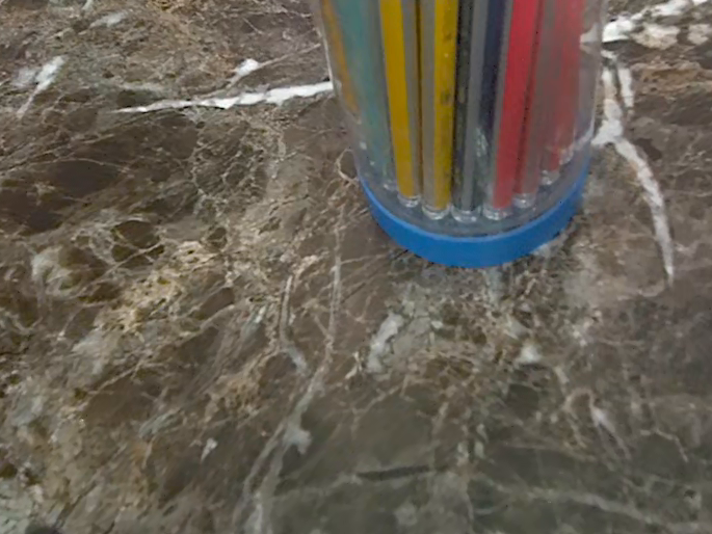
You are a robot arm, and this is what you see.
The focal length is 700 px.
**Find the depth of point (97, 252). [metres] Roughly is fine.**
About 0.22 metres.

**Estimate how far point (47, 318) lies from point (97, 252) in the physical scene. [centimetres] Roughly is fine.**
About 2 centimetres.

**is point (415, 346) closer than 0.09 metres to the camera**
No.

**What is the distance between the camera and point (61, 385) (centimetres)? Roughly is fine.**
About 20 centimetres.

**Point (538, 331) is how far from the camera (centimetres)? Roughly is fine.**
About 18 centimetres.

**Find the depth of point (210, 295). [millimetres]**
About 203 millimetres.

